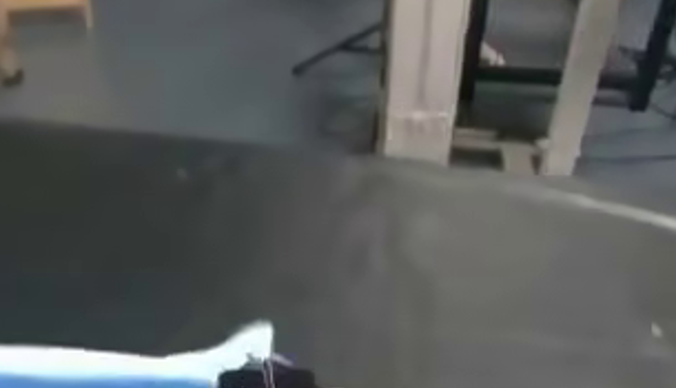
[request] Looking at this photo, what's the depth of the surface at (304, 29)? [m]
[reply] Around 2.750 m
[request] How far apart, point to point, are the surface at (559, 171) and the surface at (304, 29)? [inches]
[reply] Around 58.8 in
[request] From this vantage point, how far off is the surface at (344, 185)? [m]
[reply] Around 0.474 m
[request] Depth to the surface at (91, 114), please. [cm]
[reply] Around 217.6 cm
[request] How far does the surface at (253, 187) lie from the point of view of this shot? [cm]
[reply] Around 47.0 cm
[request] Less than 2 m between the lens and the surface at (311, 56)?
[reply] No
